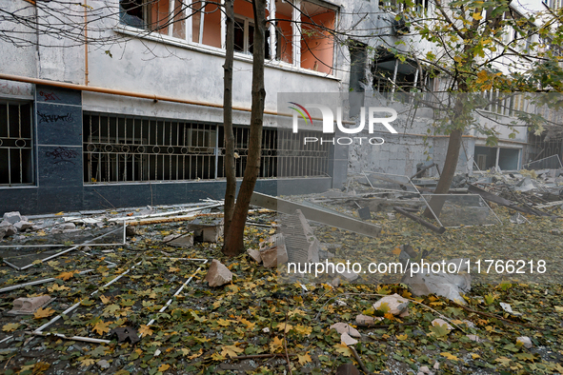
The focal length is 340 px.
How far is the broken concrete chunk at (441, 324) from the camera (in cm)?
302.0
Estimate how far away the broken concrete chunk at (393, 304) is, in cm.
318.0
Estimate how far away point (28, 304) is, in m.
2.938
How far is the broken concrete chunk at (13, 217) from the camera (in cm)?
560.4
